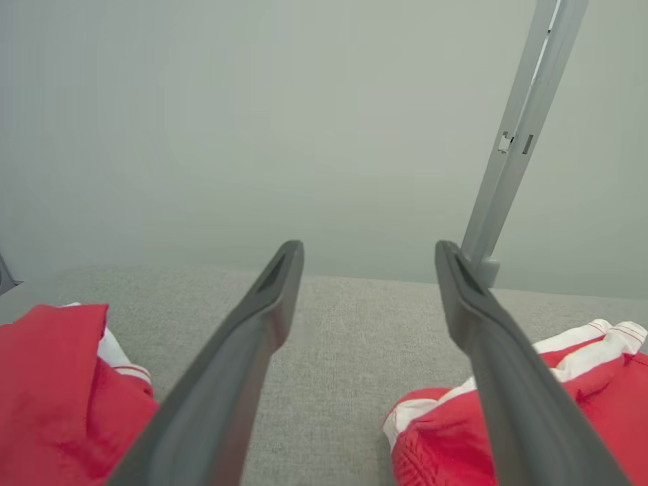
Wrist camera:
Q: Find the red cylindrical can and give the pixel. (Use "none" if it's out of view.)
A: none
